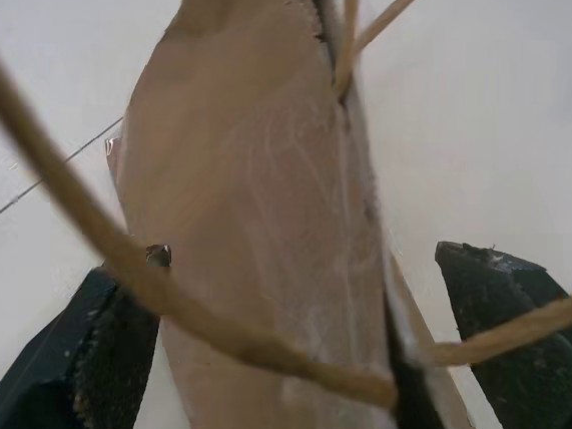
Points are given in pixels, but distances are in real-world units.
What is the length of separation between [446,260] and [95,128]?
21.1 centimetres

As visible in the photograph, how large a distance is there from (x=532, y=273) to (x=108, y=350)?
7.7cm

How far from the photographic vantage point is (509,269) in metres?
0.077

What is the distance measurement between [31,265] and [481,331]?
204 millimetres

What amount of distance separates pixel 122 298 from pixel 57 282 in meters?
0.148

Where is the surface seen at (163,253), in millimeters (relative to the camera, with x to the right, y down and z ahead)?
(-28, 9, 91)

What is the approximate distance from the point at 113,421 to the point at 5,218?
0.610ft

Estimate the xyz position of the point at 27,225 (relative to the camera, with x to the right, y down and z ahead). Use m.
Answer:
(-0.136, 0.006, 0.204)

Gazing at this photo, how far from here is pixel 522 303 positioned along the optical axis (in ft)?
0.231

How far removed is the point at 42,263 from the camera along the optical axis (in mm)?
196

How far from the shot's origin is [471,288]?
0.086m

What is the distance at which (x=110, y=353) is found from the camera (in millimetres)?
66

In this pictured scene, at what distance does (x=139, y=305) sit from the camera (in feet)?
0.255

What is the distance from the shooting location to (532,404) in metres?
0.066

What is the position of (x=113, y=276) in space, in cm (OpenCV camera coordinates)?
(-3.2, 1.2, 7.3)

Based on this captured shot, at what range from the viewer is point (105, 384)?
0.064m

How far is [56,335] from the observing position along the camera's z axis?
0.202 ft
